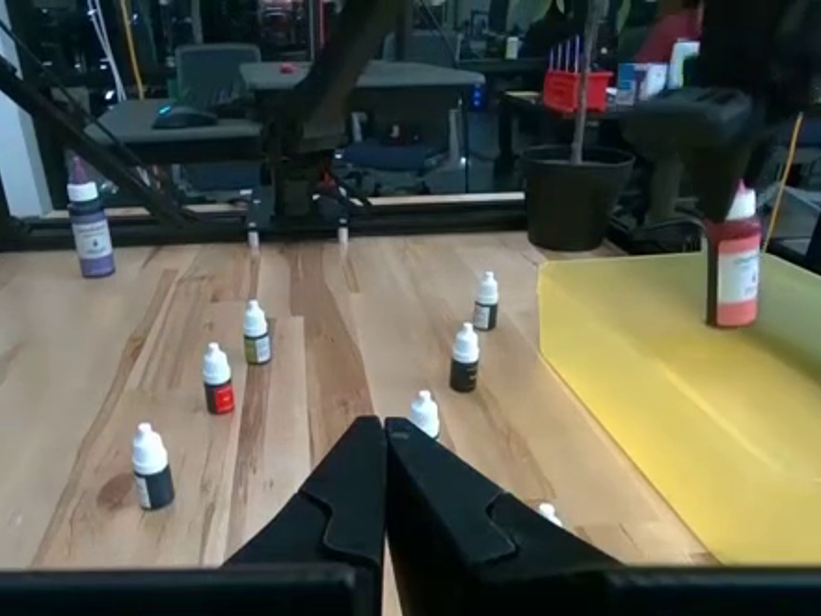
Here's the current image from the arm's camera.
Query: Would the hand remain short of the small dark food coloring bottle located at column 218, row 378 following a 400 millimetres forward move along its axis?
a. Yes
b. No
Result: b.
Query: On which side, left or right, of the fingers is the small dark food coloring bottle located at column 218, row 378?
a. right
b. left
Result: b.
